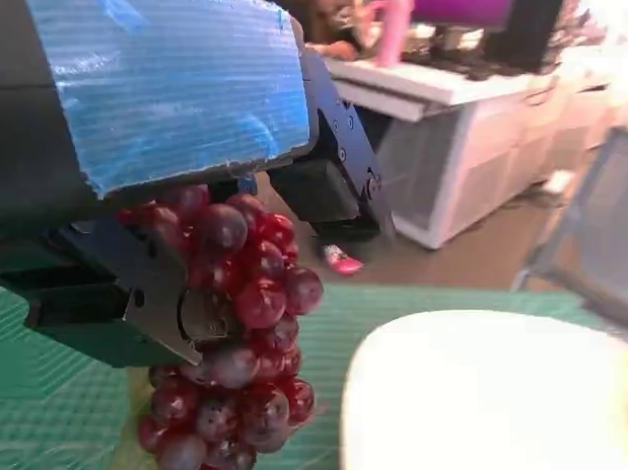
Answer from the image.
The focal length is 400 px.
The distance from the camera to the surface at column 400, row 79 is 154.1 cm.
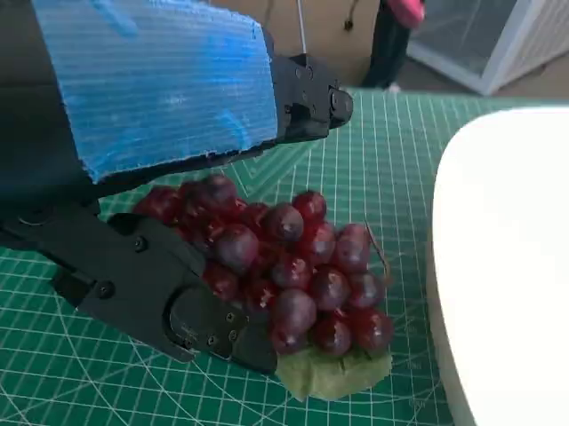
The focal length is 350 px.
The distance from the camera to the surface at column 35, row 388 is 17.9 cm.
